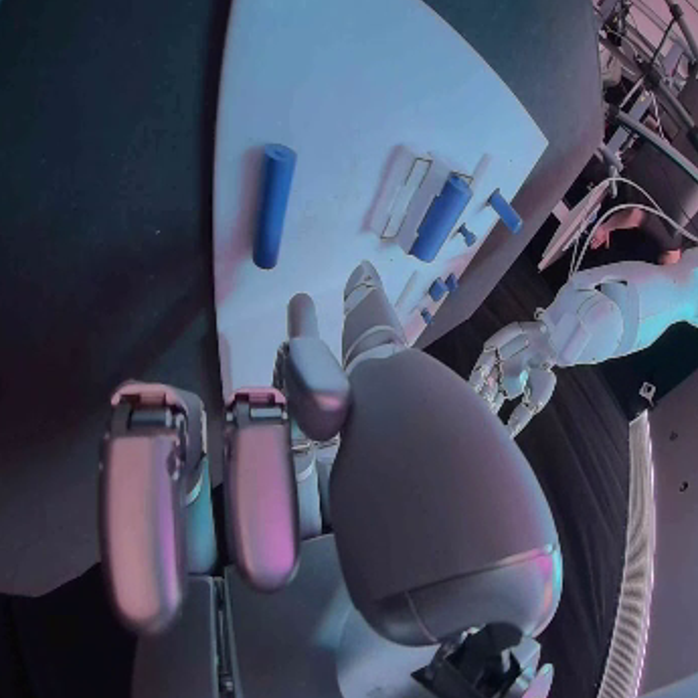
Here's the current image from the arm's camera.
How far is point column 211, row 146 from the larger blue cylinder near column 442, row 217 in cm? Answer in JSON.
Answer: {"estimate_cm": 15.5}
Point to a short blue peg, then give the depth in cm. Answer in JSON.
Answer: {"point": [272, 203], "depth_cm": 11.0}
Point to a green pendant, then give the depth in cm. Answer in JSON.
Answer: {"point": null, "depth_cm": null}
